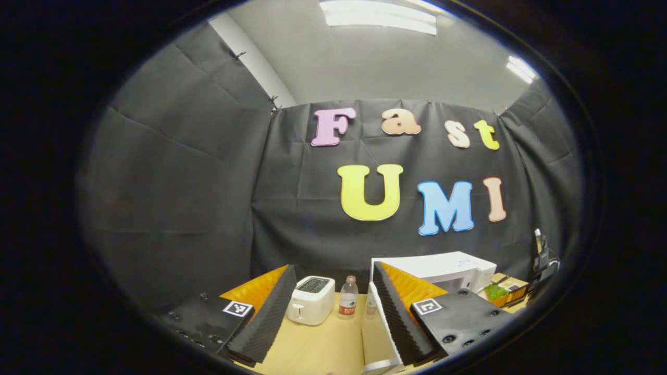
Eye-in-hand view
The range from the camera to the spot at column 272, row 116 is one thousand one hundred fifty-nine millimetres.
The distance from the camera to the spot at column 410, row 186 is eight hundred twenty-three millimetres.
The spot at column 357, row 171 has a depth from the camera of nine hundred one millimetres.
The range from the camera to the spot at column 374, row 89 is two thousand one hundred twenty millimetres.
